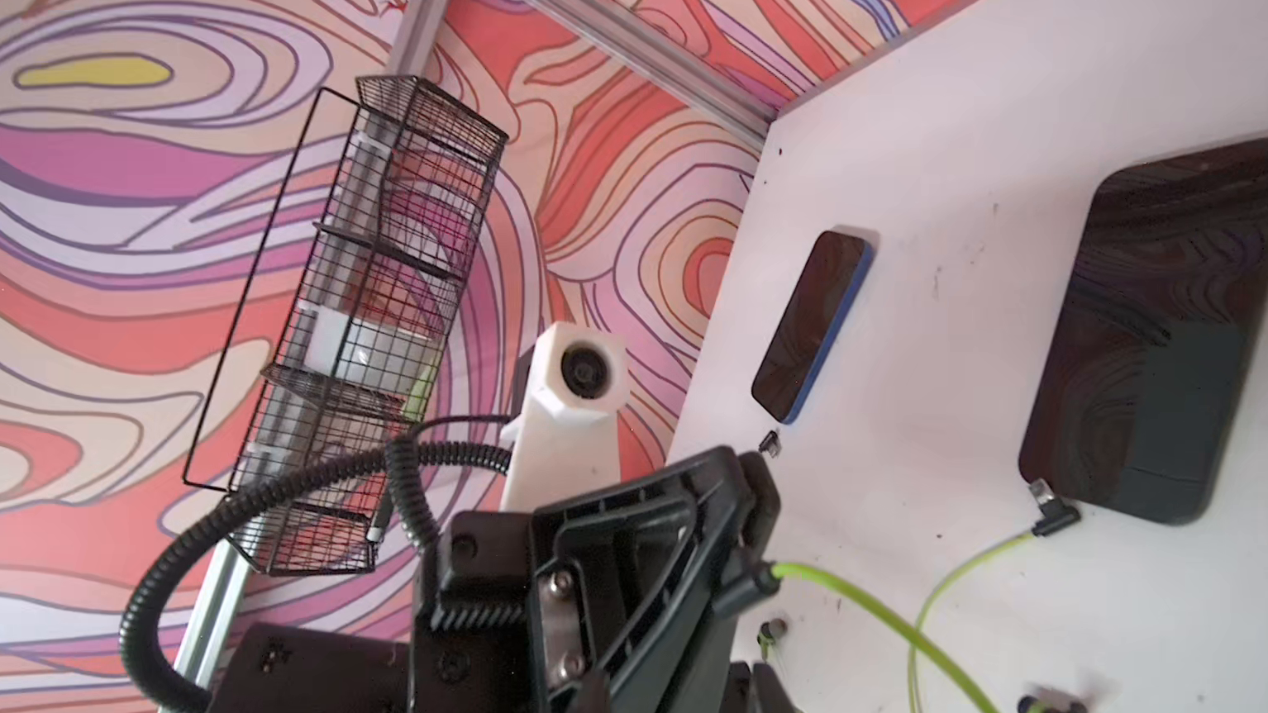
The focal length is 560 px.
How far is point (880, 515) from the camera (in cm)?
34.7
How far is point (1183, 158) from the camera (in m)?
0.25
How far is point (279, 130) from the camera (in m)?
0.52
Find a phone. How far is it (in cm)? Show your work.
Location: (1175, 261)
Opposite edges: (1105, 507), (1207, 151)
Size in pixels = sqrt((1207 - 1105)**2 + (507 - 151)**2) = 370 px
Real size ~ 15.1 cm
Depth = focal length * real size / size in pixels = 560 * 15.1 / 370 = 22.9 cm
